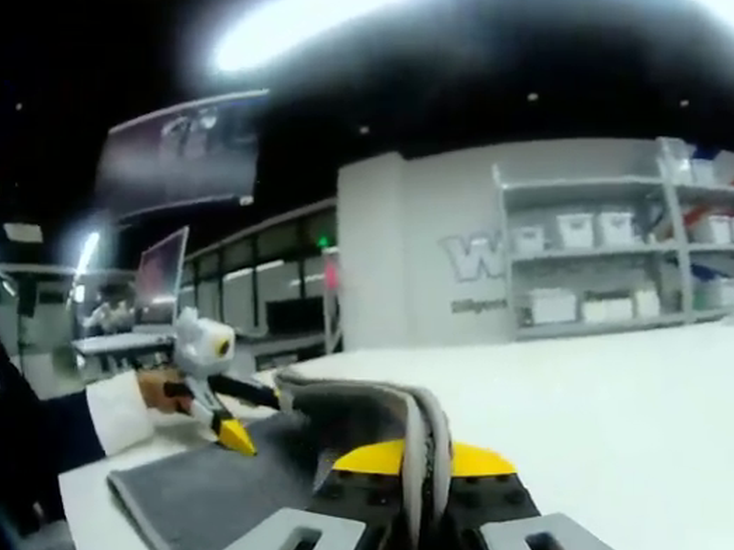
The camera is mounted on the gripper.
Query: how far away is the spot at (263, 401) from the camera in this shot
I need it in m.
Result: 0.37
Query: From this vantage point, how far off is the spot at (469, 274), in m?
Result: 2.72
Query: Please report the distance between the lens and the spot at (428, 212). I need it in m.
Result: 2.97
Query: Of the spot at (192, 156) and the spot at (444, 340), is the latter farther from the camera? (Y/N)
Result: Y
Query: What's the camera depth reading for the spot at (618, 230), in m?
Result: 1.59
